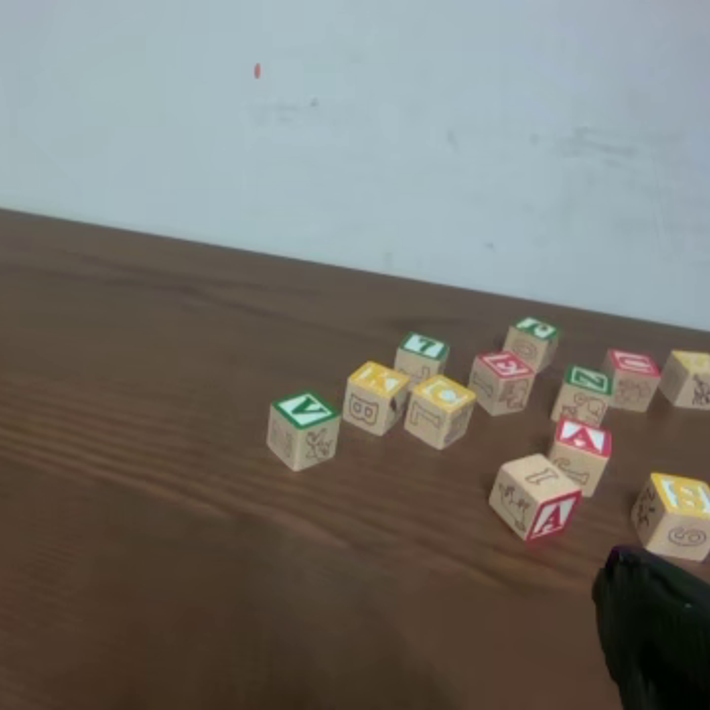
how far sideways is the block at (677, 511) from the tool tip
Roughly is fine. Answer: Looks like 20 centimetres to the right.
If we only count the gripper's forward direction, how far is the block at (677, 511) from the fingertips? Roughly is fine. Answer: Around 18 centimetres to go.
